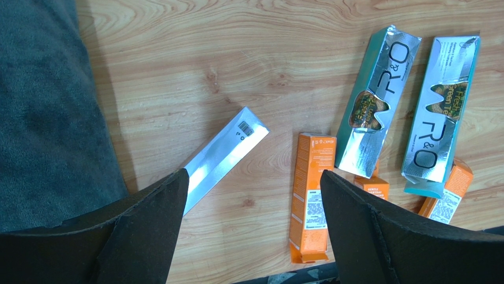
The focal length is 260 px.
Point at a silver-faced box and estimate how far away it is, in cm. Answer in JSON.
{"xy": [222, 157], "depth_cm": 28.2}
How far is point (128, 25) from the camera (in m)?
0.307
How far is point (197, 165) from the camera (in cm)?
28.0
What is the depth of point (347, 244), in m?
0.107
